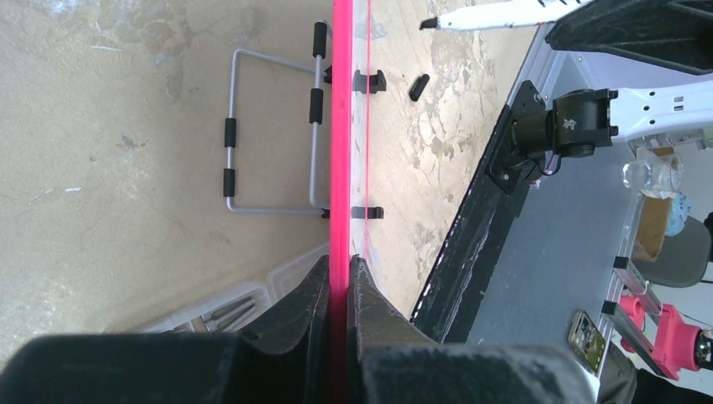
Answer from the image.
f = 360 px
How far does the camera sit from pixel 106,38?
Its depth is about 28.4 cm.
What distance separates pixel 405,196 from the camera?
About 47.1 cm from the camera.
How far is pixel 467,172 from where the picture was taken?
Estimated at 54.1 cm.
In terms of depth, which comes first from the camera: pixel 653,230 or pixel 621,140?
Pixel 621,140, I think.
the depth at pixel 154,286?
Looks like 30.3 cm.
